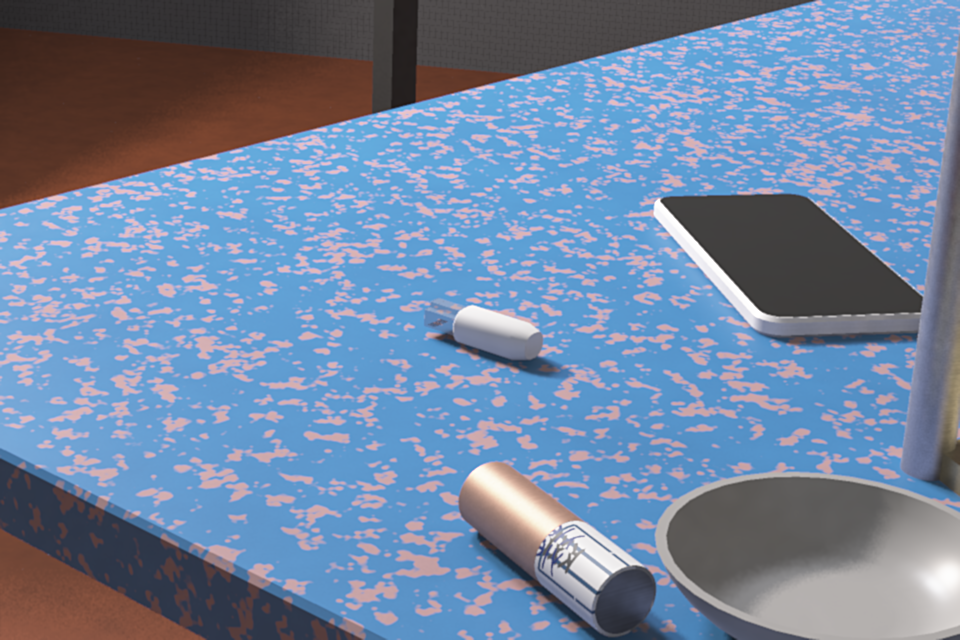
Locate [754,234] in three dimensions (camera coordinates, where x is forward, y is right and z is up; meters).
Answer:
(0.780, 0.117, 0.037)

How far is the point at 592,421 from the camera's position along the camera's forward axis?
61.4 centimetres

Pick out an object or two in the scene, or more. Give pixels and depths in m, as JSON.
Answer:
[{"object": "battery", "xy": [558, 549], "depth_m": 0.493}]

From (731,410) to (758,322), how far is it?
2.96 inches

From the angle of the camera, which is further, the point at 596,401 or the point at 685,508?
the point at 596,401

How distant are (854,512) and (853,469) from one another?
2.42 inches

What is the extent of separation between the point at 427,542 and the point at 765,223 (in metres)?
0.318

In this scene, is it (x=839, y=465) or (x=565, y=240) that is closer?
(x=839, y=465)

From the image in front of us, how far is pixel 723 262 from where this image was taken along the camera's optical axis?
0.745 m

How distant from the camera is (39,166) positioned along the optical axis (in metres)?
3.286

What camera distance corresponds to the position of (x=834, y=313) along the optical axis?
0.695 metres

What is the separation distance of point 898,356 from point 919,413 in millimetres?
106

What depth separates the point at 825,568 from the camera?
1.696ft

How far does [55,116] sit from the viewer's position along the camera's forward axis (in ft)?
11.813

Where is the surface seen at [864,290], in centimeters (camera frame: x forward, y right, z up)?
(72.1, 15.2, 1.2)

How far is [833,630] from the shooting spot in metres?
0.485

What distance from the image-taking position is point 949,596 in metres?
0.497

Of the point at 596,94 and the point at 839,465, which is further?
the point at 596,94
